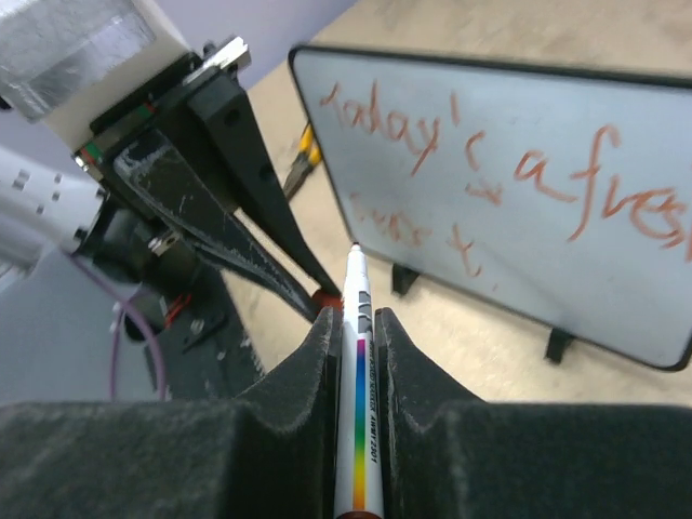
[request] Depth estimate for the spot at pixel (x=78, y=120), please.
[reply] 6.6 in.
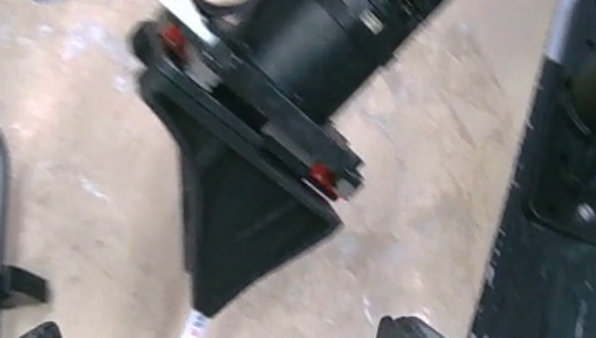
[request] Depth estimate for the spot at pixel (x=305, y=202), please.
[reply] 11.2 in.
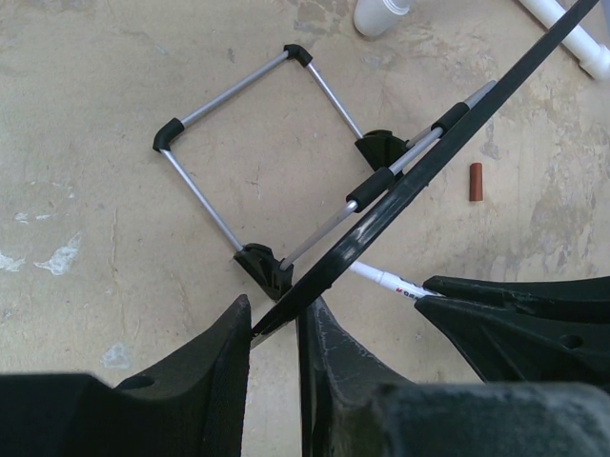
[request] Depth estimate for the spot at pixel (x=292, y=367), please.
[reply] 12.2 in.
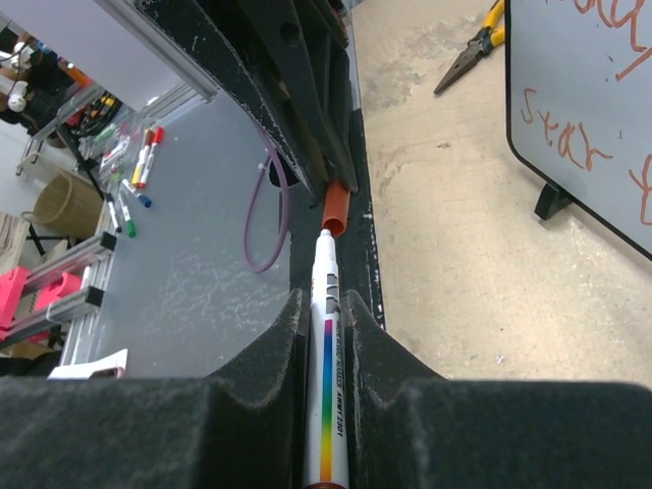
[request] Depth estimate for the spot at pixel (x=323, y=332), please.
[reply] 5.0 in.
